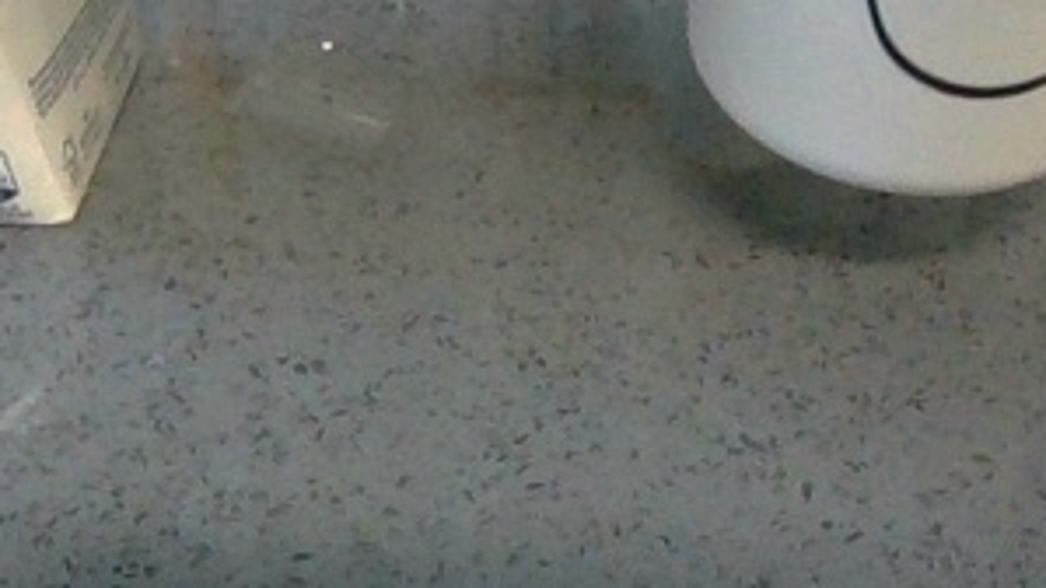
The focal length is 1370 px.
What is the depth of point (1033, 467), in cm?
24.3
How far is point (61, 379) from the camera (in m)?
0.263
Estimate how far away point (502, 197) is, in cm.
30.8
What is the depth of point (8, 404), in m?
0.259
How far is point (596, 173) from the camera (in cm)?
31.5
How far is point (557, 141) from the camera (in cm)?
32.4
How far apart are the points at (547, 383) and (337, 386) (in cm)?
4.0
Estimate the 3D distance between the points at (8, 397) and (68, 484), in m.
0.028
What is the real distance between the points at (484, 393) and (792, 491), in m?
0.058
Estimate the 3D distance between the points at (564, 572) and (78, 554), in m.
0.081
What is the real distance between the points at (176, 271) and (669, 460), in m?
0.111
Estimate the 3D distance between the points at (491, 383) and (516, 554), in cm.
3.9
